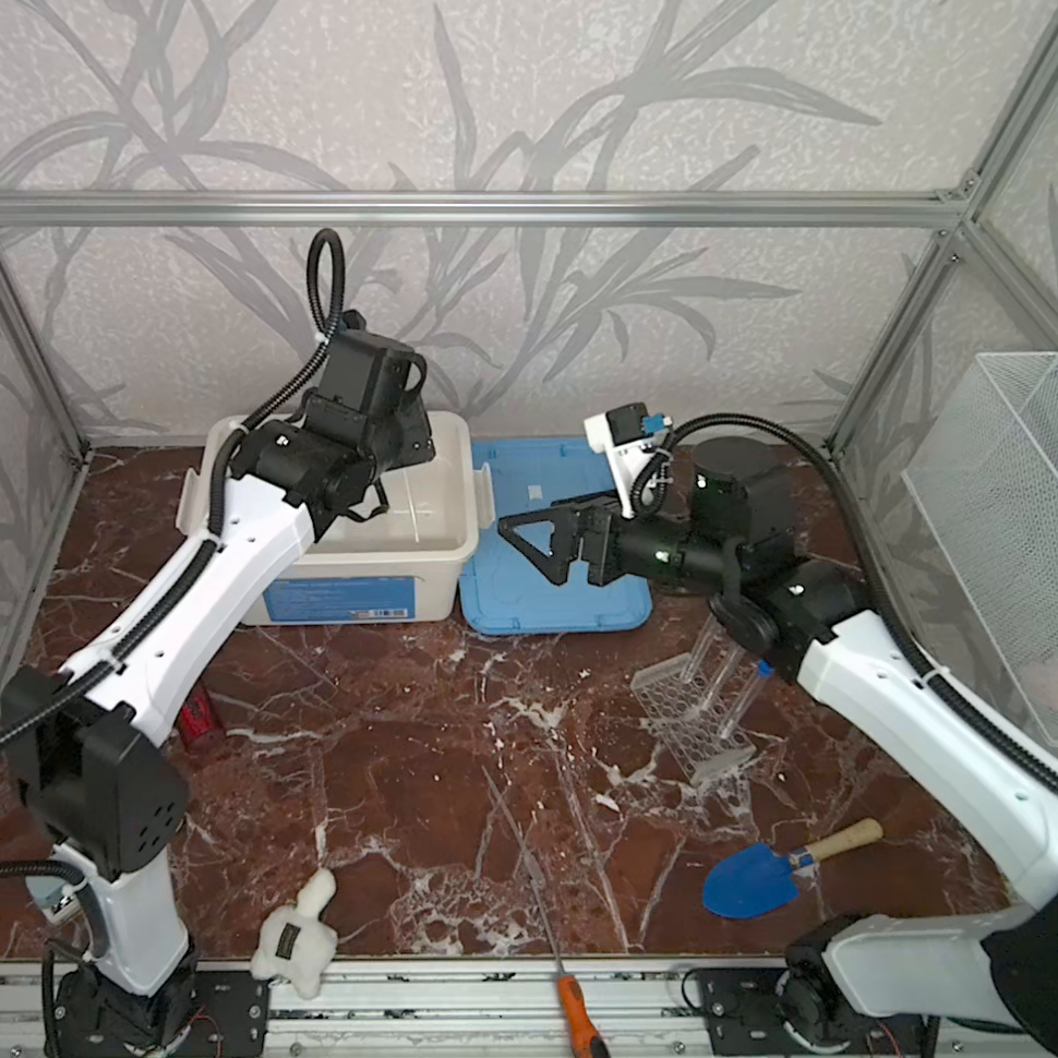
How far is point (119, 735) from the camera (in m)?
0.446
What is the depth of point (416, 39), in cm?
84.5
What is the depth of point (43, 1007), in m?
0.712
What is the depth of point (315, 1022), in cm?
76.3
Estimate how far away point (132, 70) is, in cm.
86.3
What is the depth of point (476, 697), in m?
0.968
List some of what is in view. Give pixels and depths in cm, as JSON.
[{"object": "clear acrylic test tube rack", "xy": [701, 704], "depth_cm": 93.8}, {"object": "clear plastic pipette", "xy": [532, 865], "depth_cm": 84.0}, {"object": "pink object in basket", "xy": [1057, 683], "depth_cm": 73.9}, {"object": "blue garden trowel wooden handle", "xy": [753, 881], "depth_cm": 84.1}]
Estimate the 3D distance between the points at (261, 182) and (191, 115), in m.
0.104
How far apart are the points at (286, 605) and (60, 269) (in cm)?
53.1
